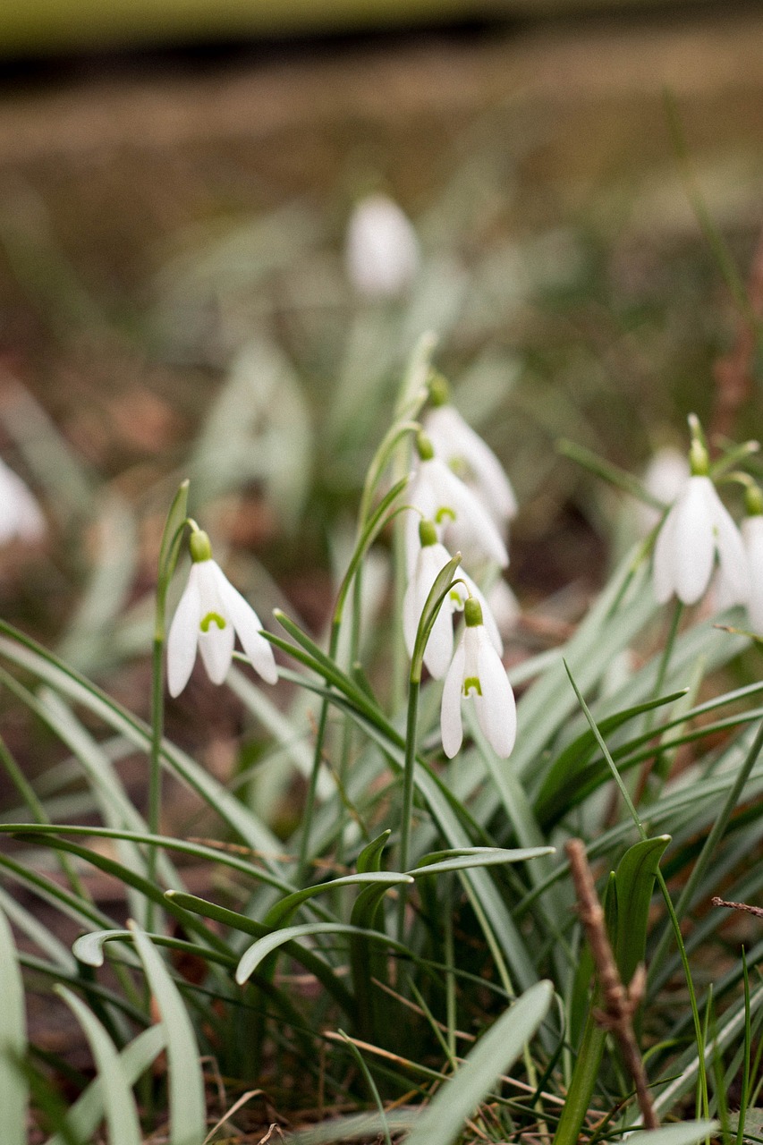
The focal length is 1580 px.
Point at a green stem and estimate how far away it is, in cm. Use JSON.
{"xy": [155, 757], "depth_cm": 30.3}
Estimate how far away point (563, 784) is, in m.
0.318
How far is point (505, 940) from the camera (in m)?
0.307
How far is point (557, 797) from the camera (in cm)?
32.1
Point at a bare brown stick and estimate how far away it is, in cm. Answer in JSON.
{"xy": [611, 979], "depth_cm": 24.3}
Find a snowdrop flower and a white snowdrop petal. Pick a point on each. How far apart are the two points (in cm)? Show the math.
Snowdrop flower: at (213, 624), depth ≈ 28.9 cm
White snowdrop petal: at (495, 699), depth ≈ 27.5 cm
Gap across the image ≈ 5.2 cm
Depth gap = 28.9 - 27.5 = 1.4 cm
Total distance = √(gap across the image² + depth gap²) = √(5.2² + 1.4²) = 5.4 cm
